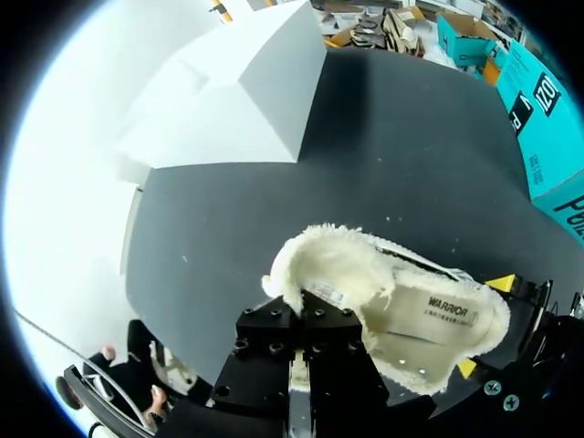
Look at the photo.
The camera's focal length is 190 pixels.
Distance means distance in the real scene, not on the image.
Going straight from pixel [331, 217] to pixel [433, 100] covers 0.25 m.
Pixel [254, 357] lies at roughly 0.06 m from the camera.
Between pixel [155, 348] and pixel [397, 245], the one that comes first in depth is pixel [397, 245].
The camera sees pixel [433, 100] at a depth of 0.20 m.
